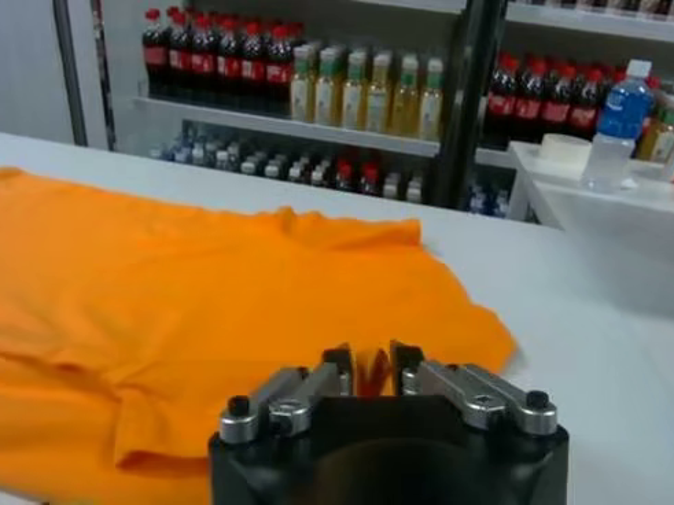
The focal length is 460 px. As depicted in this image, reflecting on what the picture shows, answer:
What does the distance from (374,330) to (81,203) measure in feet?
1.11

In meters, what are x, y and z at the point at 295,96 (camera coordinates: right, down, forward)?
(-0.110, -0.424, 1.249)

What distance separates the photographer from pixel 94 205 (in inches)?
18.75

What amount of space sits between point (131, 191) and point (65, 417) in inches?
13.26

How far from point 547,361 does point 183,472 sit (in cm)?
24.7

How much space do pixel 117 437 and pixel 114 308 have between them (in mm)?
125

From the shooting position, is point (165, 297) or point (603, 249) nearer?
point (165, 297)

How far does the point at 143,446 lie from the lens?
0.22 metres

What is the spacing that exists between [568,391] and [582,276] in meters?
0.19

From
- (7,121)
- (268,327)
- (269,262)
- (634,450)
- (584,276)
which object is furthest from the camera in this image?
(7,121)

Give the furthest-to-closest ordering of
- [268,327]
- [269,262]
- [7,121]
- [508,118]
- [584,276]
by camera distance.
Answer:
[7,121] > [508,118] > [584,276] > [269,262] > [268,327]

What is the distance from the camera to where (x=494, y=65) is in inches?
40.78

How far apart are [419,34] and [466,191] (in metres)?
0.58

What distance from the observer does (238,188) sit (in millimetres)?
565

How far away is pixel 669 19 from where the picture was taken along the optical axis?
102.7 centimetres

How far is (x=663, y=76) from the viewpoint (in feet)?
4.09

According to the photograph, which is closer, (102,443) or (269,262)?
(102,443)

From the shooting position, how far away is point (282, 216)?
18.53 inches

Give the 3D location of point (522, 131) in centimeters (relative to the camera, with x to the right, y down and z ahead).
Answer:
(49.7, -32.5, 118.9)

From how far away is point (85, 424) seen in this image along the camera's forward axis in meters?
0.24

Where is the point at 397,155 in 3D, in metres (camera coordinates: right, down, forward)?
(0.194, -0.307, 1.441)

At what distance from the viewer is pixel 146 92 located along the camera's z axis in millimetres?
1351
